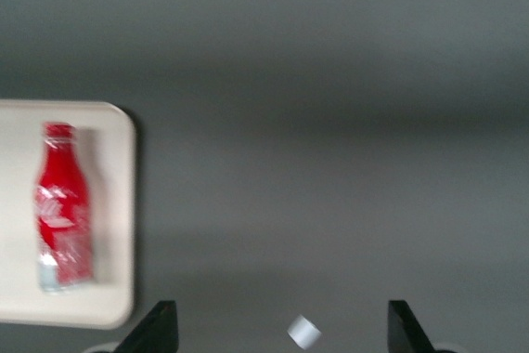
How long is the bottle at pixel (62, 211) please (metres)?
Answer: 0.184 metres
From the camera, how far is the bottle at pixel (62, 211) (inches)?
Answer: 15.2 inches
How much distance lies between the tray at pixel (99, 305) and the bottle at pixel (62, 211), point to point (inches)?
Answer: 4.9 inches
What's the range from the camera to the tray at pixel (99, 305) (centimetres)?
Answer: 42.6 centimetres
